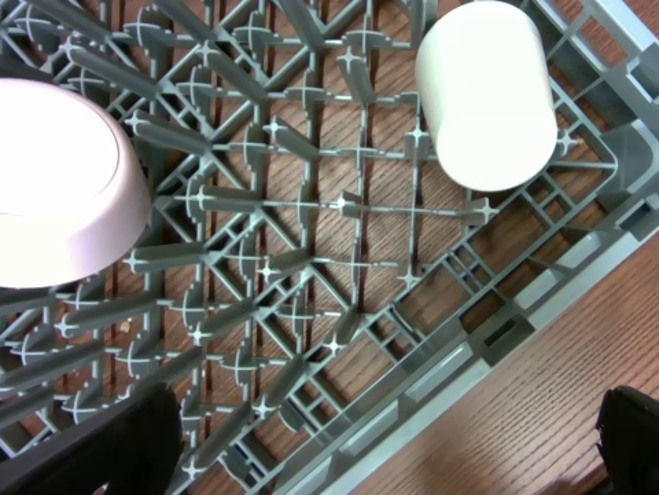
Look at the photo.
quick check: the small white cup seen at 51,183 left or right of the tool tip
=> Left, that's it.
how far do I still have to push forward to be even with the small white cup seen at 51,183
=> About 14.9cm along the axis.
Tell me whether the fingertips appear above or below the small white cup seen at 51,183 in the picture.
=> In the picture, the fingertips are below the small white cup seen at 51,183.
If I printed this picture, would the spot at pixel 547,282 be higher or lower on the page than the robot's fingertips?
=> In the picture, the spot at pixel 547,282 appears higher than the robot's fingertips.
